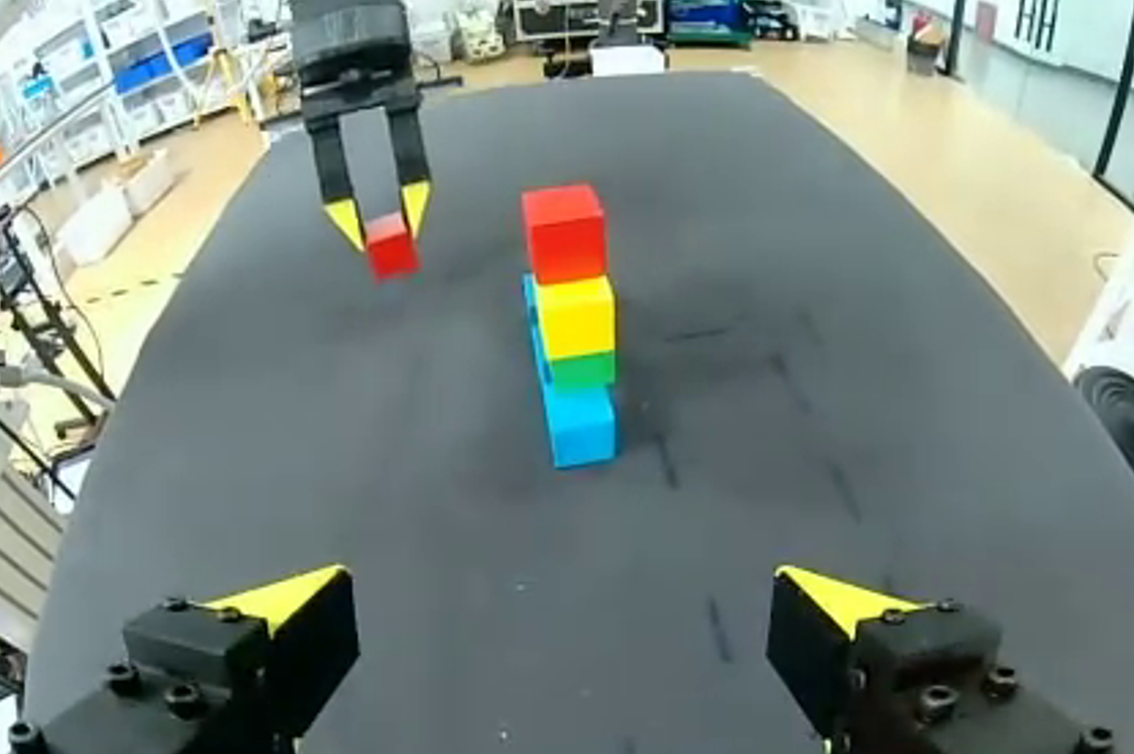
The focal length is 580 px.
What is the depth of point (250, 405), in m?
0.32
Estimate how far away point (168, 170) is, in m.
2.49
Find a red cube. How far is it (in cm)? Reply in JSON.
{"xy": [561, 217], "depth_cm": 22.1}
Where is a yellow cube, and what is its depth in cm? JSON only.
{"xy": [575, 310], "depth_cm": 23.4}
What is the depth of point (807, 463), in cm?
27.5
